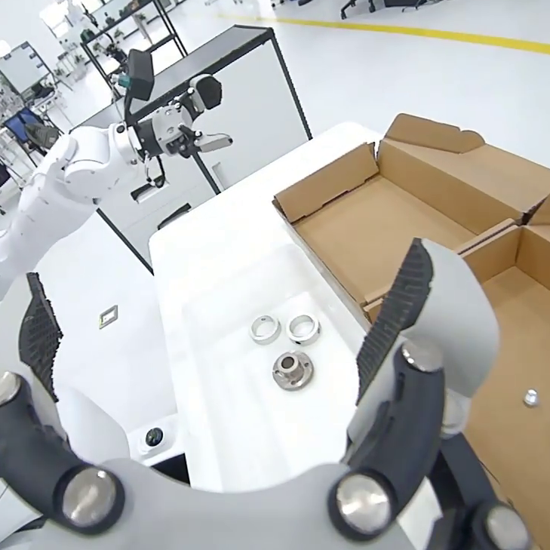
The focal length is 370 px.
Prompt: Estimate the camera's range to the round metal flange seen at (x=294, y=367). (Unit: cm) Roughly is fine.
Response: 47 cm

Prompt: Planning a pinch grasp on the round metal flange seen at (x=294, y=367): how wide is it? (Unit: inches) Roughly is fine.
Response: 2 in

